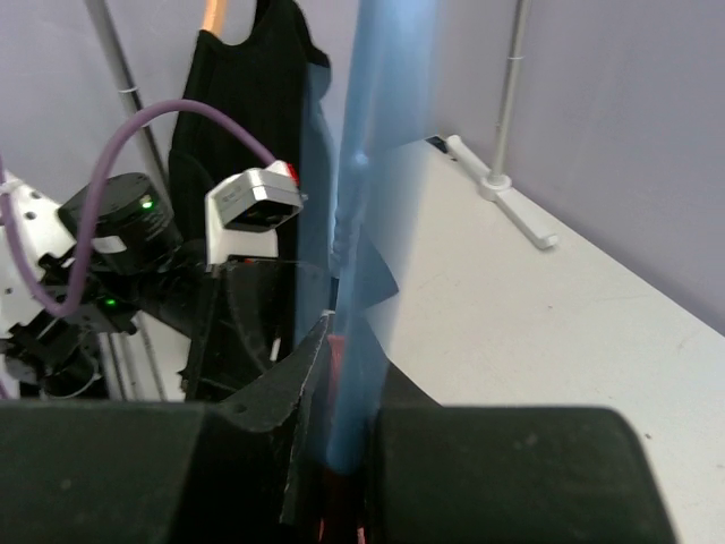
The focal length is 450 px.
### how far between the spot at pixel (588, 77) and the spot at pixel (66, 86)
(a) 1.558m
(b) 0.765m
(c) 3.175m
(b) 0.765m

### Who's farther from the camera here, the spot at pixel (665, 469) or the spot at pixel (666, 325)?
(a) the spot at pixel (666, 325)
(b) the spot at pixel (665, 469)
(a) the spot at pixel (666, 325)

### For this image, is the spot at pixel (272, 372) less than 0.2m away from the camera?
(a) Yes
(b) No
(a) Yes

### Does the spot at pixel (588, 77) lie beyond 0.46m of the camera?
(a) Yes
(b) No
(a) Yes

